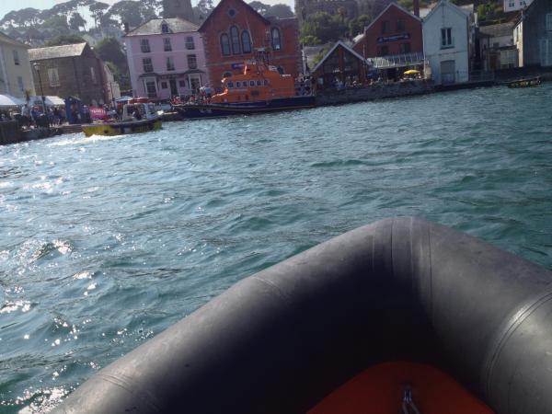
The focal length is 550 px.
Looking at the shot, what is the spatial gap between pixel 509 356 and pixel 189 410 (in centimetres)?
132

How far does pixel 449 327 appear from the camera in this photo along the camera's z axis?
2.58 m

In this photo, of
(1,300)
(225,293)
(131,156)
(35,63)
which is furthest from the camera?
(35,63)

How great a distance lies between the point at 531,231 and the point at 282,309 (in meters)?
5.23

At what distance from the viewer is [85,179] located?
14922 mm

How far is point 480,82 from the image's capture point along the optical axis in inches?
1661

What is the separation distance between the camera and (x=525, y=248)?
6.16 metres

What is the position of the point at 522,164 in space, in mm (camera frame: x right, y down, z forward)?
(4737, -824, 10539)

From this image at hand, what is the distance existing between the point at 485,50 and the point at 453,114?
3357 centimetres

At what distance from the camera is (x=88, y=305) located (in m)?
5.71

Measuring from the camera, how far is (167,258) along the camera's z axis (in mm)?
6961

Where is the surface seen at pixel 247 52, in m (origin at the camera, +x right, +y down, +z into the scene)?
(-2.51, -13.77, 48.91)

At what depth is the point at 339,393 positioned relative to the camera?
2836 mm

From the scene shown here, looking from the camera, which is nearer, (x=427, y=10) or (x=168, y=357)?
(x=168, y=357)

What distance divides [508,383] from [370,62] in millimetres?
49229

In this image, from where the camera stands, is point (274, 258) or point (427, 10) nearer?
point (274, 258)

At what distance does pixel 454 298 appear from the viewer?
254 cm

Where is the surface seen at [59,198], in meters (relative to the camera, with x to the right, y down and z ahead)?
(-4.92, -0.20, 12.44)

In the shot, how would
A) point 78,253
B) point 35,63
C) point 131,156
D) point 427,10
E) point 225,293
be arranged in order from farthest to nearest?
point 427,10, point 35,63, point 131,156, point 78,253, point 225,293

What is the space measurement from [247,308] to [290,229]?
5.28 metres

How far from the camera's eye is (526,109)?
22000 millimetres

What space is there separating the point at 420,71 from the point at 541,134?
1402 inches
